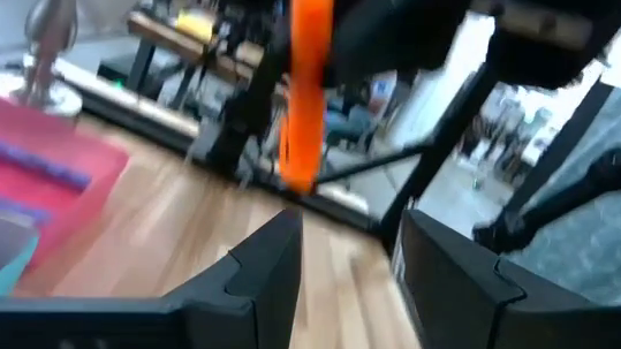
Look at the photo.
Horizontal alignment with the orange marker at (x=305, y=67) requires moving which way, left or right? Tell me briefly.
Looks like left.
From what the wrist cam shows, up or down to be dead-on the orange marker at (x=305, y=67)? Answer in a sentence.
Go up to aim at the orange marker at (x=305, y=67).
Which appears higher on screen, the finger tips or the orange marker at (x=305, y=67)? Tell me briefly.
In the shot, the orange marker at (x=305, y=67) appears higher than the finger tips.
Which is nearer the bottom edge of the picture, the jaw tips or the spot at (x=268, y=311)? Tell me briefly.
The spot at (x=268, y=311) is closer to the bottom edge than the jaw tips.
